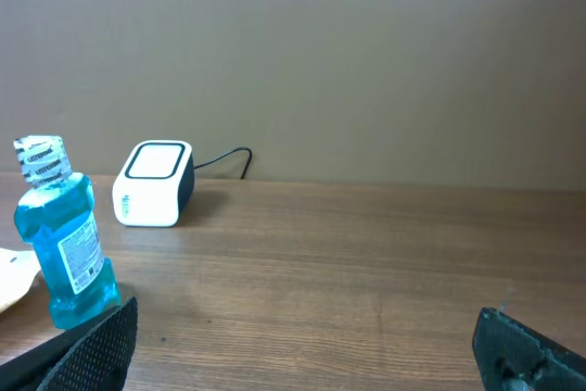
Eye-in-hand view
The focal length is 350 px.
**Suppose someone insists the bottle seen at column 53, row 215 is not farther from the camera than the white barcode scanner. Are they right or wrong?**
right

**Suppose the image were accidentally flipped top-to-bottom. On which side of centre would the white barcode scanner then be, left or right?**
left

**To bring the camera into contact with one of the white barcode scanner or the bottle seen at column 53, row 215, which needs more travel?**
the white barcode scanner

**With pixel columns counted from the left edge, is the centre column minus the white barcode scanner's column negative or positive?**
positive

